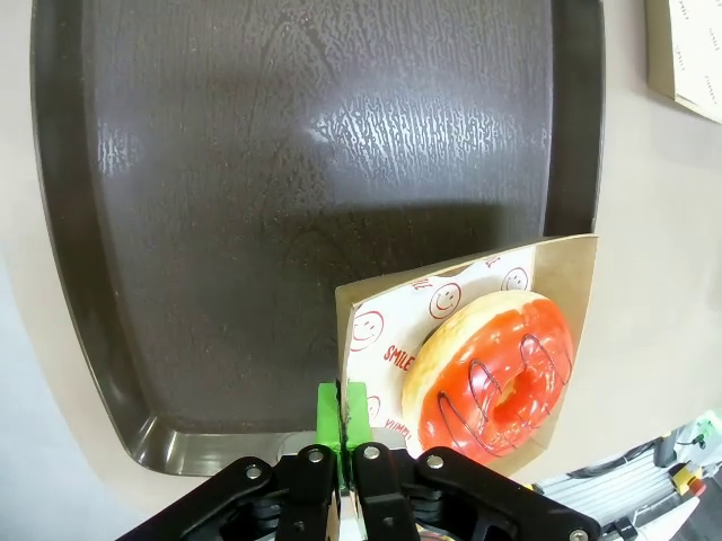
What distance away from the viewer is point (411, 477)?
0.315 ft

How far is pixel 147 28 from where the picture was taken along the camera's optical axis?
0.516 feet

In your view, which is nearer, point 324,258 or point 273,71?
point 273,71

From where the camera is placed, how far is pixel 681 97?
0.191 metres

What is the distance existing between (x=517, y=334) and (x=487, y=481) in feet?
0.277

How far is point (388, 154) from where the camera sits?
199 millimetres

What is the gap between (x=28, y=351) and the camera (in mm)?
216

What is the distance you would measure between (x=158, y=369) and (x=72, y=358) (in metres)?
0.065

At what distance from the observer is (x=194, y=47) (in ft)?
0.543

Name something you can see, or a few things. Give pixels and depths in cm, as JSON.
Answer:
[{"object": "paper-lined cardboard box", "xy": [570, 271], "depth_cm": 17.8}, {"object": "dark tray", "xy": [293, 170], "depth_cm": 19.6}]

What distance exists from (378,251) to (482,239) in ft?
0.198

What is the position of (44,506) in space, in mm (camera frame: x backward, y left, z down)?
(-284, 318, 235)

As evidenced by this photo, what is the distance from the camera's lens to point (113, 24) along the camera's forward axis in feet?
0.501

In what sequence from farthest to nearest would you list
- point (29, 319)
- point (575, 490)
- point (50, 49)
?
point (575, 490) → point (29, 319) → point (50, 49)

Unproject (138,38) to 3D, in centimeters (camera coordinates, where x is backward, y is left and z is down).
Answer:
(-15.9, 10.7, -11.9)

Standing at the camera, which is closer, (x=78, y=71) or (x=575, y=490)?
(x=78, y=71)

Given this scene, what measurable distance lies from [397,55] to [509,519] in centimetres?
19.4

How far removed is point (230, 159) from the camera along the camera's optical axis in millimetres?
190
